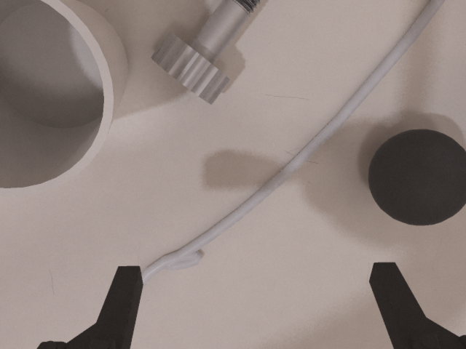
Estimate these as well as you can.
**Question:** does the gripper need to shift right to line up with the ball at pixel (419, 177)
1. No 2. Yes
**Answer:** 2

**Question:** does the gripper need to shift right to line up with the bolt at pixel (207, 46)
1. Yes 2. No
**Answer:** 2

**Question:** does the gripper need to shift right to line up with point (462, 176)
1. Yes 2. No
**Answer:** 1

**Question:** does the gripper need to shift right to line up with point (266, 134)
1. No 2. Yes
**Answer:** 2

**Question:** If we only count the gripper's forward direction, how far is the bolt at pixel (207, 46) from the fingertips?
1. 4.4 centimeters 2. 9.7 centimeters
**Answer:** 2

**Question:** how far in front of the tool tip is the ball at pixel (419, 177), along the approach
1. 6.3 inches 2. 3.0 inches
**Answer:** 2

